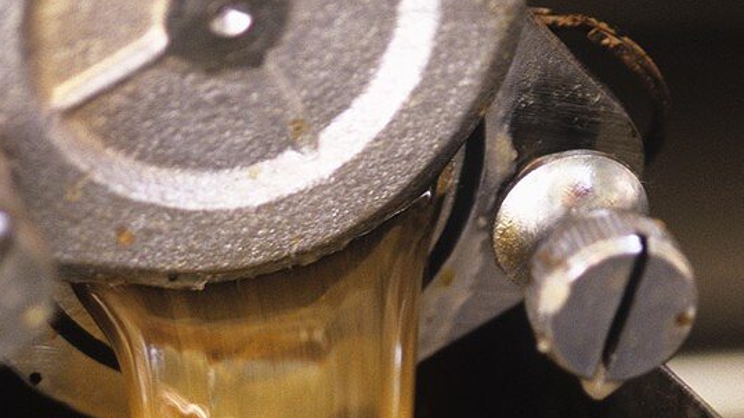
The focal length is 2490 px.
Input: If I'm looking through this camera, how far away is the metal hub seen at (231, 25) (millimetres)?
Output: 281 millimetres.
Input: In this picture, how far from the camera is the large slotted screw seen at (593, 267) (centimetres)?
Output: 28.9 centimetres.
